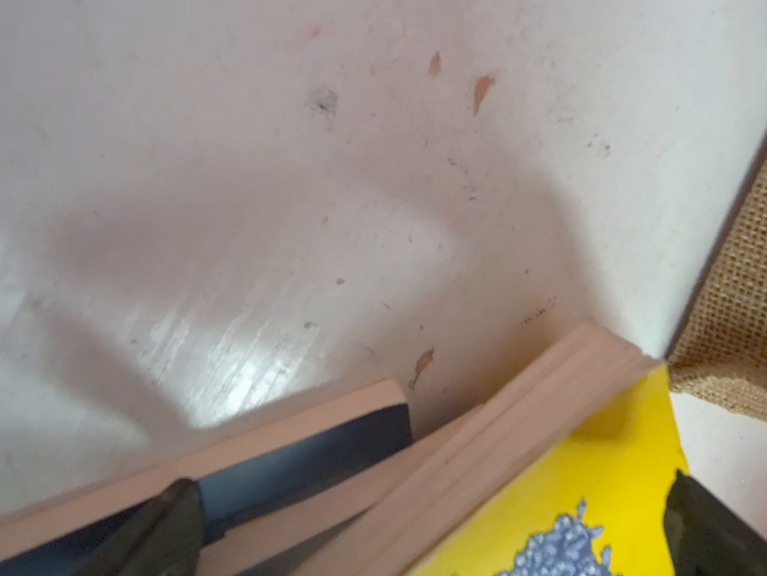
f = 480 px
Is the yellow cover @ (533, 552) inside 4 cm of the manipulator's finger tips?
yes
